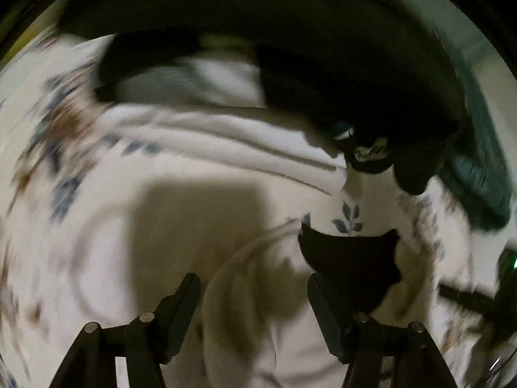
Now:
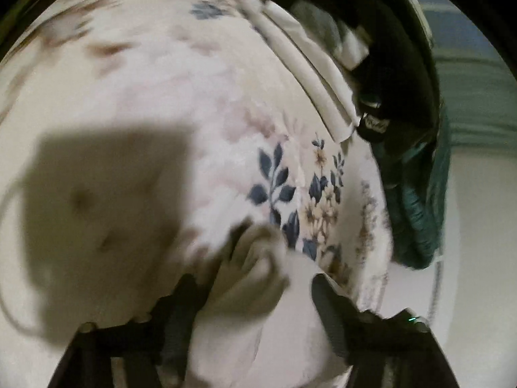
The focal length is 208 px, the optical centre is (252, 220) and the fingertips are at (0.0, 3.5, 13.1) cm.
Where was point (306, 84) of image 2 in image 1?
[237, 159]
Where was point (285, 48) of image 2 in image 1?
[178, 139]
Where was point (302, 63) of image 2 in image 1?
[207, 141]
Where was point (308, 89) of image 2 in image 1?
[246, 163]
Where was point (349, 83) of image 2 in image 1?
[286, 126]
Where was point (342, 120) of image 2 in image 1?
[321, 170]
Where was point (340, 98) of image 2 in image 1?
[291, 152]
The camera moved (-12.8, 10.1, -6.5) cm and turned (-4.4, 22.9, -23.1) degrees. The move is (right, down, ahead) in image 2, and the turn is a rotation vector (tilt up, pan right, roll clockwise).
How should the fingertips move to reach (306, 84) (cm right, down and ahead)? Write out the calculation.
Same point in image 1: (237, 159)
Lens distortion: too large to triangulate
Depth: about 22.4 cm
Right of the camera: about 7.2 cm
Down from the camera: about -18.0 cm
From the fingertips = (right, down, depth) - fingertips = (7.2, -18.0, 22.4) - (0.0, 3.5, 13.1) = (7.2, -21.5, 9.3) cm
Between the fingers? no
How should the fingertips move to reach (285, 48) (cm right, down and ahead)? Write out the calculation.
Same point in image 1: (178, 139)
Lens distortion: too large to triangulate
Depth: about 18.0 cm
Right of the camera: about 3.8 cm
Down from the camera: about -20.5 cm
From the fingertips = (right, down, depth) - fingertips = (3.8, -20.5, 18.0) - (0.0, 3.5, 13.1) = (3.8, -24.0, 4.9) cm
Between the fingers? no
